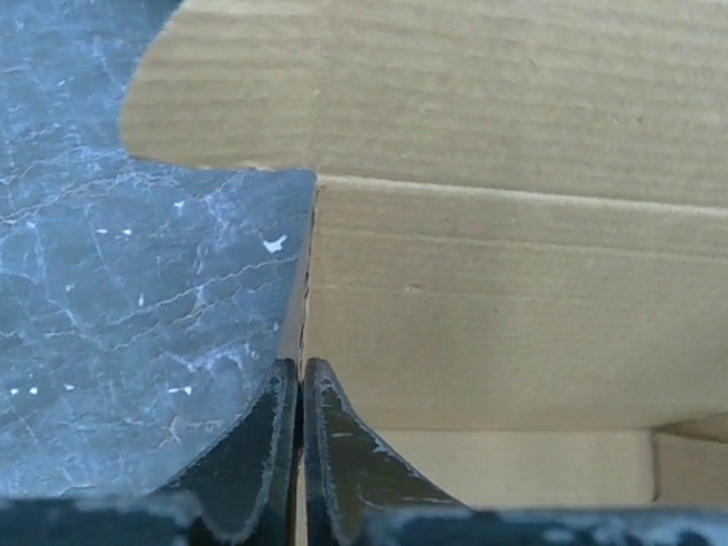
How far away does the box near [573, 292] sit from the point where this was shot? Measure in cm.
18.5 cm.
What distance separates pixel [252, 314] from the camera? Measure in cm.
28.9 cm.
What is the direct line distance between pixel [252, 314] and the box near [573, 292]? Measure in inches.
5.8 in.
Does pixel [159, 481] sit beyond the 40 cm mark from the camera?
Nope.
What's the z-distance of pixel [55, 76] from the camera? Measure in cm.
30.5 cm.
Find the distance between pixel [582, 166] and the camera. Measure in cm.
14.6 cm.
